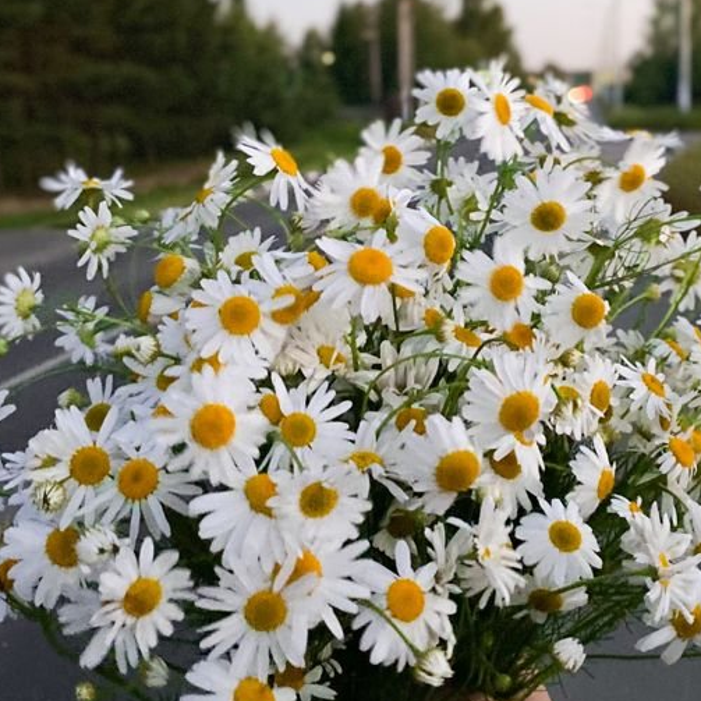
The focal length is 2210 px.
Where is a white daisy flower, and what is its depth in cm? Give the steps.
Location: (137, 604)
Endpoints: (91, 668), (169, 549)
Span in pixels = √((169 − 91)² + (668 − 549)²) = 142 px
Real span ≈ 5.2 cm
Depth = focal length × real span / span in pixels = 2210 × 5.2 / 142 = 80.9 cm
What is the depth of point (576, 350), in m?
0.874
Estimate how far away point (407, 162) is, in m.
0.904
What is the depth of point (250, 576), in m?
0.782
